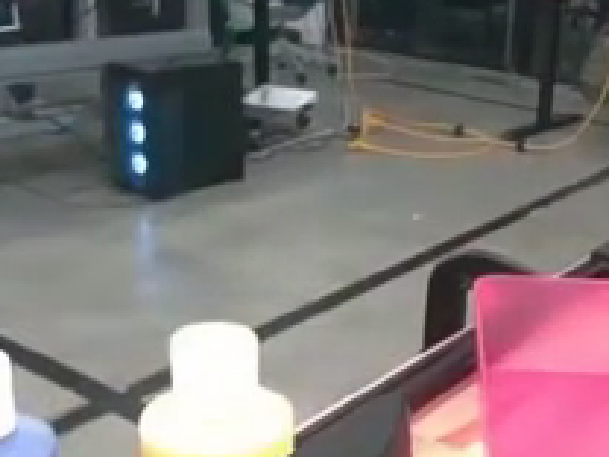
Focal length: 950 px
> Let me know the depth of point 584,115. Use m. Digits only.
4.87
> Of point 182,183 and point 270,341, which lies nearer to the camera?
point 270,341
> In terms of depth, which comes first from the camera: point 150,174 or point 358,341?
point 358,341
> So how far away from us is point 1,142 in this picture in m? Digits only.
4.55
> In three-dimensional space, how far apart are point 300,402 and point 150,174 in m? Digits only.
1.71
